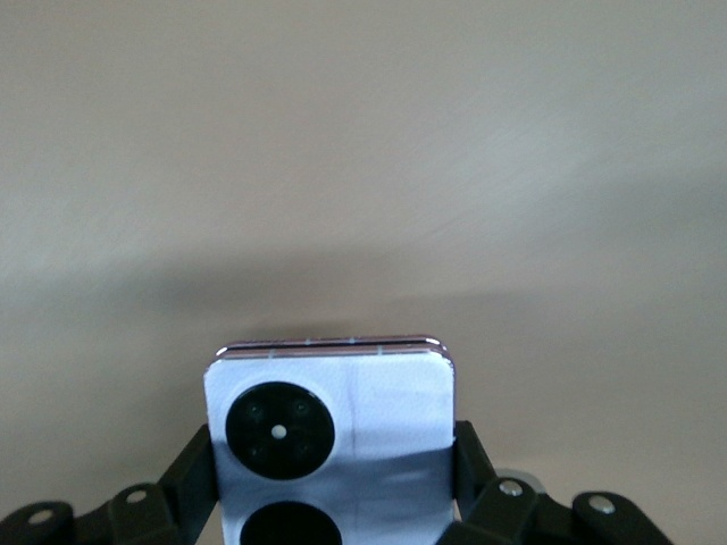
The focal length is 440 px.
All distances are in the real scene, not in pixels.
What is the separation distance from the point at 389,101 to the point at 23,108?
7.18 inches

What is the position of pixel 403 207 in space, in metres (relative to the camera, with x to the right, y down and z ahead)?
(0.019, -0.034, 0.223)

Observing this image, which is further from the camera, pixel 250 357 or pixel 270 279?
pixel 270 279

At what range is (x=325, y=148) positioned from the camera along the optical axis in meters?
0.22

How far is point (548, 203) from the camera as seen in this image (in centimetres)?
22.4

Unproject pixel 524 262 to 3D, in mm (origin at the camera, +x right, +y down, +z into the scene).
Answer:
(81, -6, 226)

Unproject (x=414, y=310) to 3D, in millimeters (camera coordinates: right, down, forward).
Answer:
(25, 19, 228)

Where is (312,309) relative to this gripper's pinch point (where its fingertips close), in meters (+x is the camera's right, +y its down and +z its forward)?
(-0.017, -0.042, 0.063)

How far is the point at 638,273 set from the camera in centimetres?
22.7

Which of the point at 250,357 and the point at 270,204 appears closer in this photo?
the point at 250,357

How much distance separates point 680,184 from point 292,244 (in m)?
0.20

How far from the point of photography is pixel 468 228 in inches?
8.83

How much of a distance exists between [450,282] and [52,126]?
0.706 ft

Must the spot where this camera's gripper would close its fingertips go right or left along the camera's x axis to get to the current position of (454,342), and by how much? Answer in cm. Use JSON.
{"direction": "right", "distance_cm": 5.7}

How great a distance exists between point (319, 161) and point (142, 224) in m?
0.10

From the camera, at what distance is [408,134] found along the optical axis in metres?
0.22

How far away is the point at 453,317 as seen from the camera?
22.8 cm

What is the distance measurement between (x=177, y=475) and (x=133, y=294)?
13.5 cm

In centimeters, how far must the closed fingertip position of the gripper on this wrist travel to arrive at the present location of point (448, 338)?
8.8

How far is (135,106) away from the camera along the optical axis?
0.714 ft

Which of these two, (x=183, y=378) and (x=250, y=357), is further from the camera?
(x=183, y=378)

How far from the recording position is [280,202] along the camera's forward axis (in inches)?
8.75

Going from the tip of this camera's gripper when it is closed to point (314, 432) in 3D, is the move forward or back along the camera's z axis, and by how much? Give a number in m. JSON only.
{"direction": "back", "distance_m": 0.037}

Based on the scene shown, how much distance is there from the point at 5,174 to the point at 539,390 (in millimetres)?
296

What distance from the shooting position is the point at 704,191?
0.22 m
